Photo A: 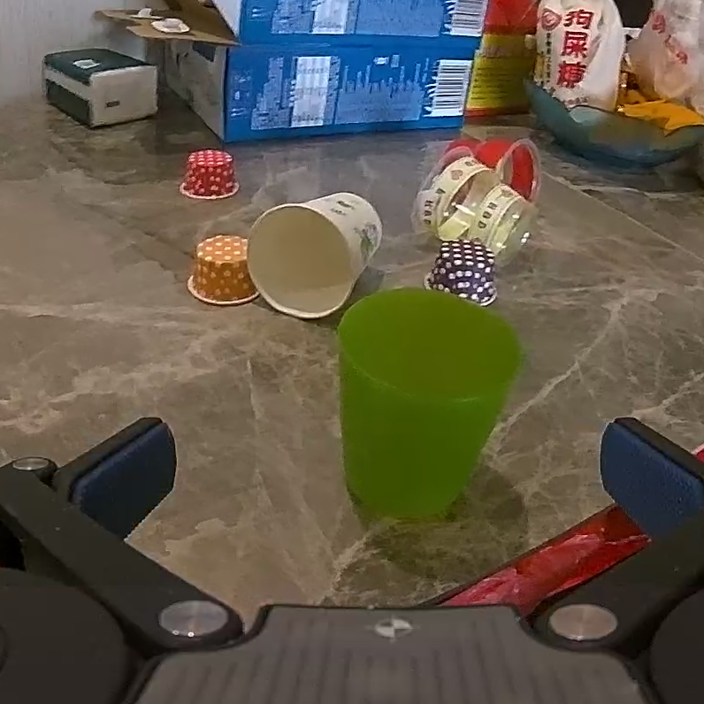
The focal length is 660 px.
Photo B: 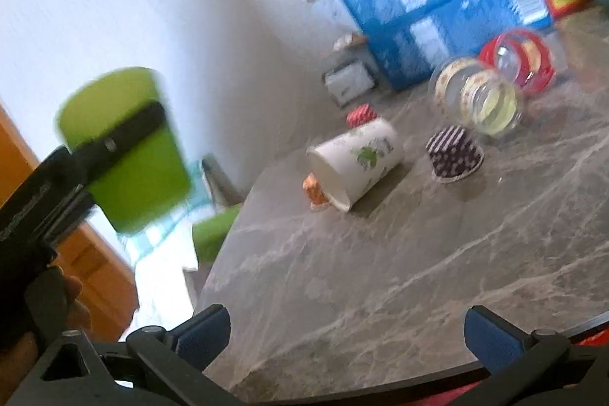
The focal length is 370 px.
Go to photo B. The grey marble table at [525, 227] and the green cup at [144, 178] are 22.5 centimetres apart.
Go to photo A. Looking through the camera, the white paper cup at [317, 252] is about 38.7 centimetres away.
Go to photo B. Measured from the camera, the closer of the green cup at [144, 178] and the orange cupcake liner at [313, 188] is the green cup.
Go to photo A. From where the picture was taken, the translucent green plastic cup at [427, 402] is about 23.2 centimetres away.
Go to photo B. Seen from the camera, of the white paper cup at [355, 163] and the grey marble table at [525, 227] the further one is the white paper cup.
